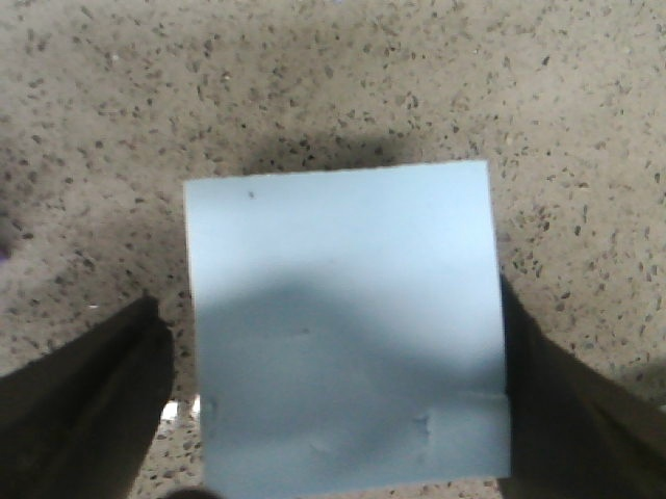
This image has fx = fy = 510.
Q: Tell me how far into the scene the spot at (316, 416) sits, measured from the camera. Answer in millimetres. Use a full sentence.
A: The camera sees the spot at (316, 416) at a depth of 94 millimetres.
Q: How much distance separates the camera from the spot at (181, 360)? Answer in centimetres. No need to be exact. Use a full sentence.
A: The distance from the camera to the spot at (181, 360) is 15 centimetres.
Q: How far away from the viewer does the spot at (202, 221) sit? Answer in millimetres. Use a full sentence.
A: From the viewpoint of this photo, the spot at (202, 221) is 92 millimetres away.
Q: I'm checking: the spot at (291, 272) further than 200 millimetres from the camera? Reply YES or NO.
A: NO
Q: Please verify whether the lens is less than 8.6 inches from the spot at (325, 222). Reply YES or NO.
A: YES
